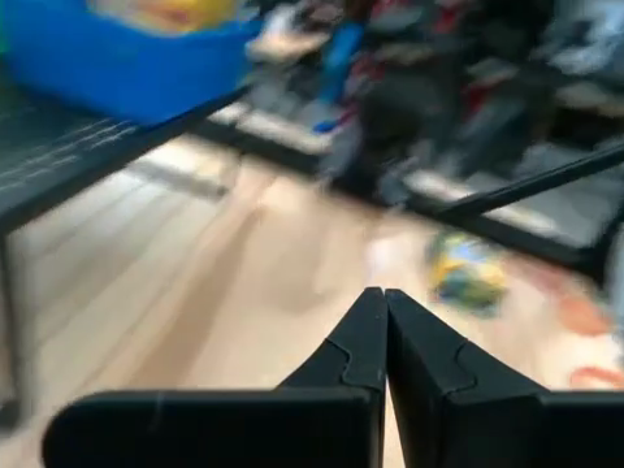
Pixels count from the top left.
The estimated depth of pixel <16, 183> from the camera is 183 mm.
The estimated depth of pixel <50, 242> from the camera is 357 mm.
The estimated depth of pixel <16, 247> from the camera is 176 mm.
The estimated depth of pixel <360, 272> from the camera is 444 mm.
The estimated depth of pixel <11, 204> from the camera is 172 mm.
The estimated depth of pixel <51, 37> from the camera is 240 mm.
